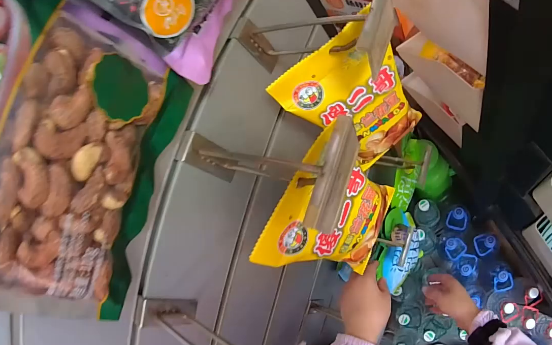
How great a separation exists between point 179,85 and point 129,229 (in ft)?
0.320

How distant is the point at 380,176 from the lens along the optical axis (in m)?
0.590

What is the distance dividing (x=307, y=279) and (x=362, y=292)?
0.330 ft

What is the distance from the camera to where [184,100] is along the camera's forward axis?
0.210 m

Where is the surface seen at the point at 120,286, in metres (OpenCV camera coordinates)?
(-0.102, 0.068, 0.172)

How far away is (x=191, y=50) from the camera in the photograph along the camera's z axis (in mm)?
195

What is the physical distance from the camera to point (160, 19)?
0.163 metres

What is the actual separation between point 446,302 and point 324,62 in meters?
0.389

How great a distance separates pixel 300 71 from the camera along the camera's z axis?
251 mm

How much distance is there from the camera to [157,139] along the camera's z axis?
0.630 ft

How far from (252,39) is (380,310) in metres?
0.335

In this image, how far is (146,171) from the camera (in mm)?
189

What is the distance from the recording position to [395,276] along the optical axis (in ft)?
1.596

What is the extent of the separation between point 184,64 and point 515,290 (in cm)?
109.9

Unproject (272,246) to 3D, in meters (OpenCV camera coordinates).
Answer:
(-0.003, 0.053, 0.222)

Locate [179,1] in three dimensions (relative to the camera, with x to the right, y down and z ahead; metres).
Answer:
(-0.063, -0.105, 0.166)

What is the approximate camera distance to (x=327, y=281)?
19.82 inches
